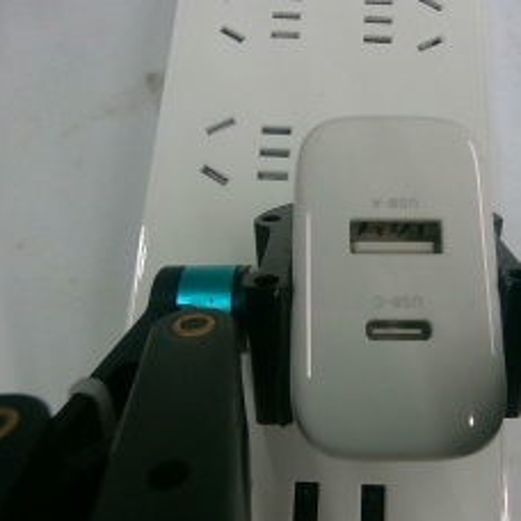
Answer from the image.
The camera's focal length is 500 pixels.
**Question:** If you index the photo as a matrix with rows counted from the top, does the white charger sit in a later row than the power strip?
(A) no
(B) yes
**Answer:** B

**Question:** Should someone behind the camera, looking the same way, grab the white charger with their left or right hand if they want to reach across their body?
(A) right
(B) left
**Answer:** B

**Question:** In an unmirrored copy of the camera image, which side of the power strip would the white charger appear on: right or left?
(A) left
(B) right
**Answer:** B

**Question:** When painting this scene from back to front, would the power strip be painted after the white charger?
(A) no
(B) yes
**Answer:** A

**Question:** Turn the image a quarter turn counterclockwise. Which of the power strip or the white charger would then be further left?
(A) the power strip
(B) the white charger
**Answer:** A

